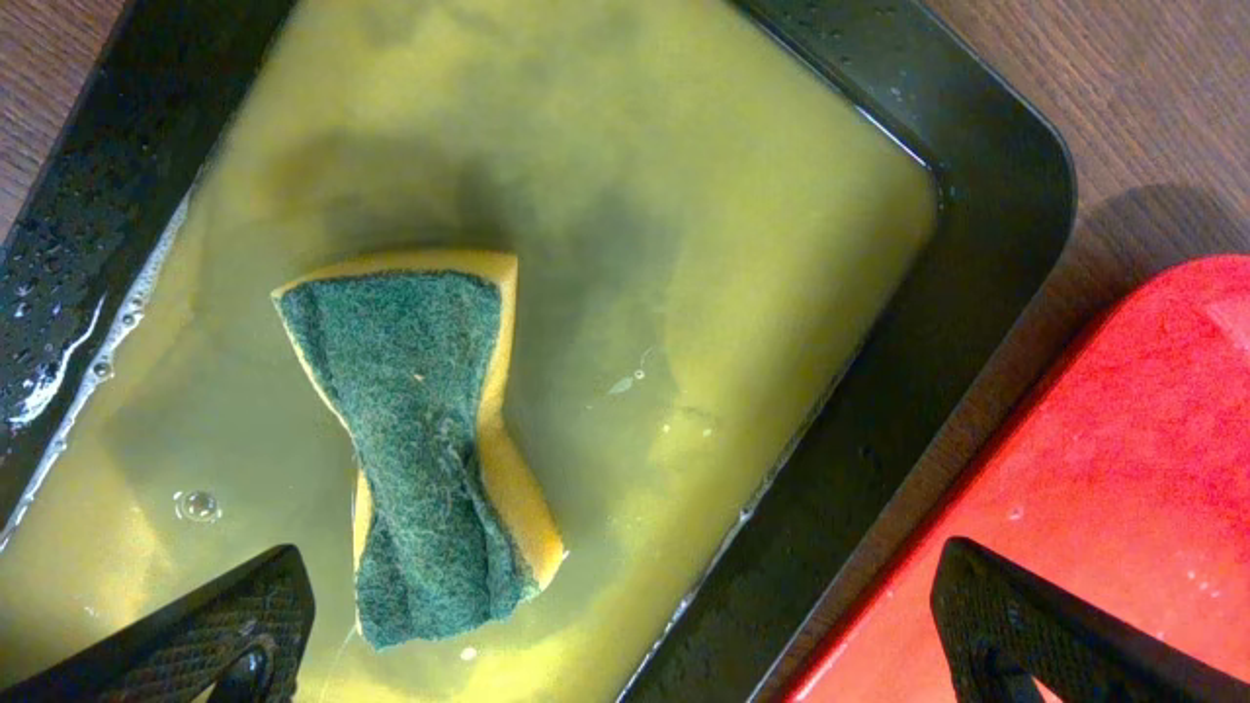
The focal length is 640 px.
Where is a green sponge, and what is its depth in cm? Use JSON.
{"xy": [393, 325], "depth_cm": 13.9}
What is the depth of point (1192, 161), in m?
0.204
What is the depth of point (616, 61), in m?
0.163
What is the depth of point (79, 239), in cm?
12.8
